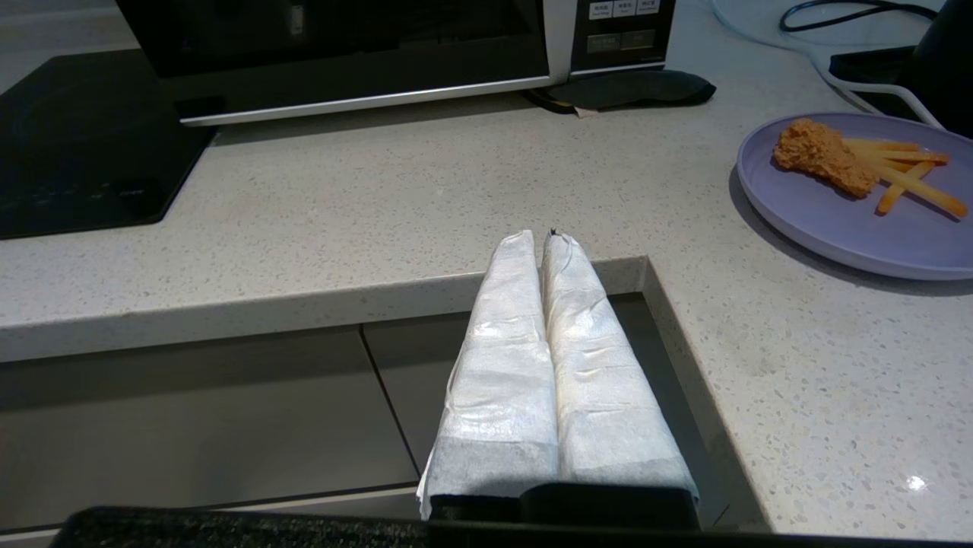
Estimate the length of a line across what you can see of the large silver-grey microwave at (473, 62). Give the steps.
Real size ~ 48.1 cm
Endpoints: (151, 62), (663, 62)
Size in pixels = 663 - 151 = 512 px
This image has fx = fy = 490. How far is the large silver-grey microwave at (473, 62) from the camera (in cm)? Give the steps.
Distance = focal length * real size / size in pixels = 490 * 48.1 / 512 = 46.0 cm
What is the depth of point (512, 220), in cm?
37.9
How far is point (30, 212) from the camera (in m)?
0.44
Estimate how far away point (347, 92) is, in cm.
47.2
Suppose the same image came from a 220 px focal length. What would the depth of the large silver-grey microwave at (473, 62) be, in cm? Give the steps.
Distance = focal length * real size / size in pixels = 220 * 48.1 / 512 = 20.7 cm
